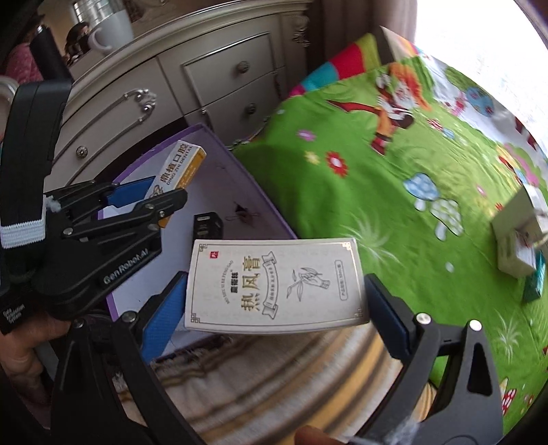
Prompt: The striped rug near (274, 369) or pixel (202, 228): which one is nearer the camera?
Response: That would be the striped rug near (274, 369).

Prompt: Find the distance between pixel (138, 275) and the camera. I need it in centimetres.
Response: Depth: 28.4cm.

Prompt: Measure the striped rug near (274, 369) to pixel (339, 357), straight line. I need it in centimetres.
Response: My estimate is 4.7cm.

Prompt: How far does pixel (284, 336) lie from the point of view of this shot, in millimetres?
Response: Looks like 140mm.

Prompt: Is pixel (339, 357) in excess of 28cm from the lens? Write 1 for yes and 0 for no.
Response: 0

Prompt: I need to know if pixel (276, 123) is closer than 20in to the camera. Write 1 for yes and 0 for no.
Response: 1

